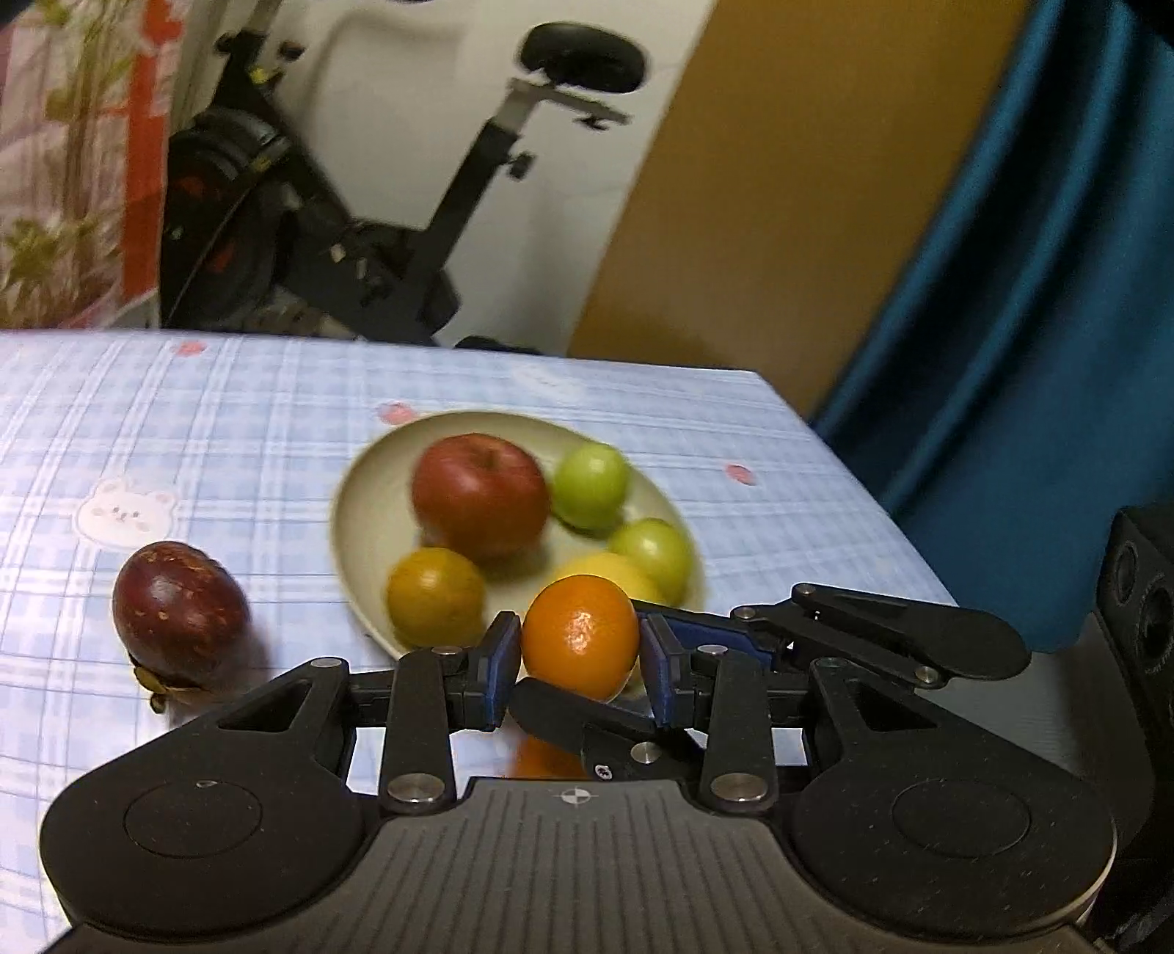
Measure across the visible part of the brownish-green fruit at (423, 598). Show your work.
Real span ≈ 4.3 cm
Endpoints: (384, 600), (486, 595)
Span in pixels = √((486 - 384)² + (600 - 595)²) = 102 px
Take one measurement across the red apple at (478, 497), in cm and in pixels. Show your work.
Real span ≈ 6.6 cm
Endpoints: (414, 469), (544, 526)
Span in pixels = √((544 - 414)² + (526 - 469)²) = 142 px
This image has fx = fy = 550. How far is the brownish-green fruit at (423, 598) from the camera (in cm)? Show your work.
Distance = focal length × real span / span in pixels = 550 × 4.3 / 102 = 23.2 cm
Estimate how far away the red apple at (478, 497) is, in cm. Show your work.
Distance = focal length × real span / span in pixels = 550 × 6.6 / 142 = 25.6 cm
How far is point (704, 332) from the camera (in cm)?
59.8
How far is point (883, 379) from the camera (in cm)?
57.0
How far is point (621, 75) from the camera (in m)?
0.637
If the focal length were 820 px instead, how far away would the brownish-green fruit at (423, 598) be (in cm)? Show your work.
Distance = focal length × real span / span in pixels = 820 × 4.3 / 102 = 34.6 cm
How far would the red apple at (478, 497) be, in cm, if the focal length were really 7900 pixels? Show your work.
Distance = focal length × real span / span in pixels = 7900 × 6.6 / 142 = 367.2 cm
